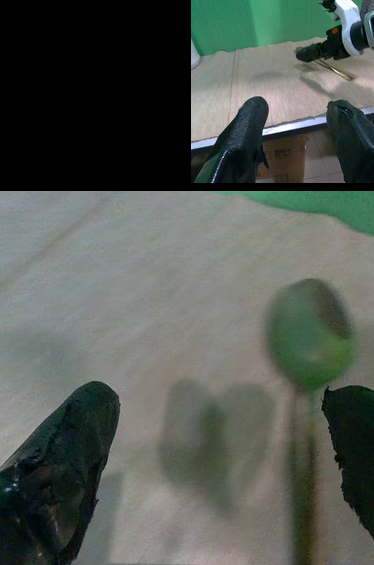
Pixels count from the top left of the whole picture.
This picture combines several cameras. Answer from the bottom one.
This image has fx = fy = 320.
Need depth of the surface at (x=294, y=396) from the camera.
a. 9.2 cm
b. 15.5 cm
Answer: b.
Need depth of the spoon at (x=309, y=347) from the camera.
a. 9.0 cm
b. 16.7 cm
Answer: b.
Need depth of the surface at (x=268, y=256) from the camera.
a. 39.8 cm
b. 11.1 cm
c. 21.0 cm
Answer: c.
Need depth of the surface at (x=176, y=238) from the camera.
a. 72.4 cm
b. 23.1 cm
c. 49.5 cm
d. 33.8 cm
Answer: b.
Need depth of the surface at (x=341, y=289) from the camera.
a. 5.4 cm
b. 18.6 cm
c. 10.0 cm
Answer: b.
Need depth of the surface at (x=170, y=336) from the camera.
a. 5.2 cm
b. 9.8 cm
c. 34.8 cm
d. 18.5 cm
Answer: d.
